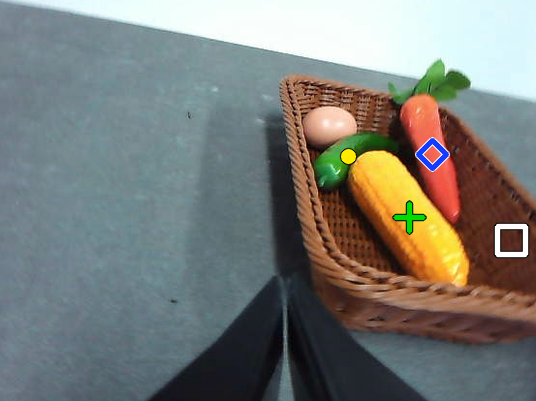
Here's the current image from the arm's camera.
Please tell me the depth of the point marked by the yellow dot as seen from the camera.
Approx. 38.1 cm.
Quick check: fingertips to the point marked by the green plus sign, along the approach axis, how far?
Approx. 16.8 cm.
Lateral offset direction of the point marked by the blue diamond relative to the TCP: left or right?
Right.
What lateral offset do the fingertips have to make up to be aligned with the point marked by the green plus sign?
Right: 8.3 cm.
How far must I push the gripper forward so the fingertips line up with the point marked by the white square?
Approx. 19.3 cm.
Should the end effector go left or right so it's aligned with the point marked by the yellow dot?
Right.
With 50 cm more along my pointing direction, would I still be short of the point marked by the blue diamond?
No.
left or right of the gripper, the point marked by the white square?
Right.
